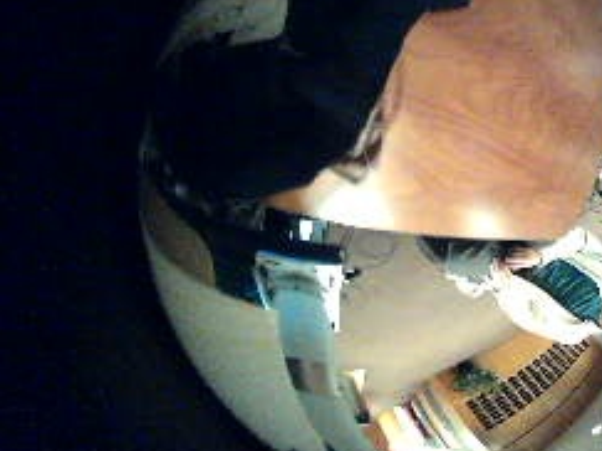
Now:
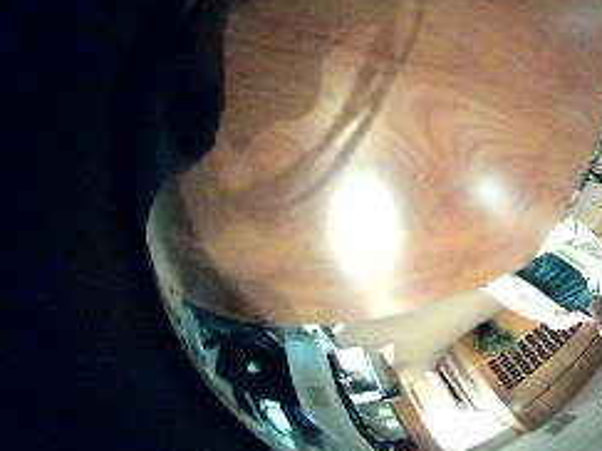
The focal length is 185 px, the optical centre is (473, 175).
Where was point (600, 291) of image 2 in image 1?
out of view
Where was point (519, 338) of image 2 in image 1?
[500, 380]
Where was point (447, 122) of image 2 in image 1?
[561, 54]
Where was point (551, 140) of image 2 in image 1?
[596, 101]
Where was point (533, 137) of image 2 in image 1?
[589, 92]
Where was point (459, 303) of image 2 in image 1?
[444, 334]
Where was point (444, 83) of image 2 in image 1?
[563, 35]
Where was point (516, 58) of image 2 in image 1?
[586, 41]
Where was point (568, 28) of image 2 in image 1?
out of view
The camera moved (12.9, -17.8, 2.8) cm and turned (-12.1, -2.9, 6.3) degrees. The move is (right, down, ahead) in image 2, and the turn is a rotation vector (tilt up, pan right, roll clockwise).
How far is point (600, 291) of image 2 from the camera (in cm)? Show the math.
In image 1: out of view, so can't triangulate
Estimated depth ≈ 64.8 cm
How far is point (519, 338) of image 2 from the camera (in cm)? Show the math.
In image 1: (500, 380)
Lens distortion: too large to triangulate
Estimated depth ≈ 350.5 cm
